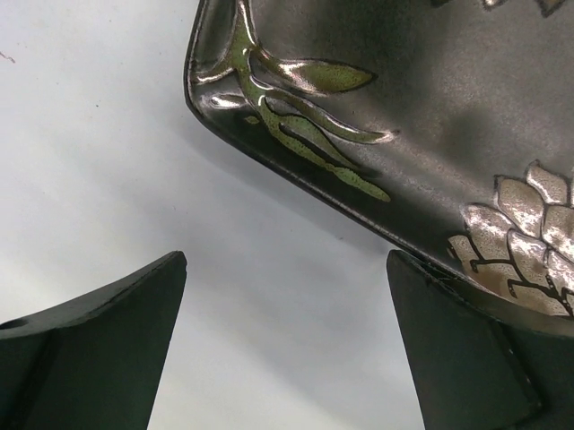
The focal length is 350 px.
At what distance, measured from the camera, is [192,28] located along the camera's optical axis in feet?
0.47

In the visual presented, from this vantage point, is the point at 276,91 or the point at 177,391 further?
the point at 177,391

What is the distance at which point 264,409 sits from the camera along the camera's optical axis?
0.23 m

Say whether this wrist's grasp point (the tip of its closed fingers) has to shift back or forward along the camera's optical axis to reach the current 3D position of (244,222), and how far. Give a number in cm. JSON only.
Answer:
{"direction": "forward", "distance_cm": 2.4}

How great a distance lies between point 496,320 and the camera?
7.4 cm

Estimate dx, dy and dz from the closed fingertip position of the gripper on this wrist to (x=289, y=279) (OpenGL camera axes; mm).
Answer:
(1, -14, -30)

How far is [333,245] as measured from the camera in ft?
0.54

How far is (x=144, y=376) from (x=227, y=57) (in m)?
0.11

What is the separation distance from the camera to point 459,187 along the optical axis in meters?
0.13

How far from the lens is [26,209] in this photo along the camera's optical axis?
21.1 cm

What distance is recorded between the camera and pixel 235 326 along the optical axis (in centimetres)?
20.3

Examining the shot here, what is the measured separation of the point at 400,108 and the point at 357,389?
15.5cm

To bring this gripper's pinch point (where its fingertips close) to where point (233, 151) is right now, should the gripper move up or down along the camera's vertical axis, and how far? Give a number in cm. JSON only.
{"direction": "up", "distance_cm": 4.8}

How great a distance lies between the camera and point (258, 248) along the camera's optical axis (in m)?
0.18

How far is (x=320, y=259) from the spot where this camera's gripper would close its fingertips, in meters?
0.03

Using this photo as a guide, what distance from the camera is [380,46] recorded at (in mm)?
116

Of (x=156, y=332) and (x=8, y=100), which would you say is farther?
(x=8, y=100)

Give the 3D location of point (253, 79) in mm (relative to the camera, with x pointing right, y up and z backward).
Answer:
(-13, 50, -125)

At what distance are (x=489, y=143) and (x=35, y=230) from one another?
25.0 centimetres

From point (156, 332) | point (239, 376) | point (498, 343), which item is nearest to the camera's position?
point (498, 343)

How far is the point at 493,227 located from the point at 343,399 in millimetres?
134

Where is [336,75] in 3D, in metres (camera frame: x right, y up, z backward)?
(0.016, 0.050, -0.122)

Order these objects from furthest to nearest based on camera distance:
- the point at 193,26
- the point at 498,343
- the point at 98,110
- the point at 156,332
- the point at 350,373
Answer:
the point at 350,373
the point at 98,110
the point at 193,26
the point at 156,332
the point at 498,343

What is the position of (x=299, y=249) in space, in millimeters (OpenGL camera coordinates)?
(4, -15, -171)

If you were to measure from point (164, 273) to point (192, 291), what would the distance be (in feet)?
0.26

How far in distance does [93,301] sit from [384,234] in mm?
99
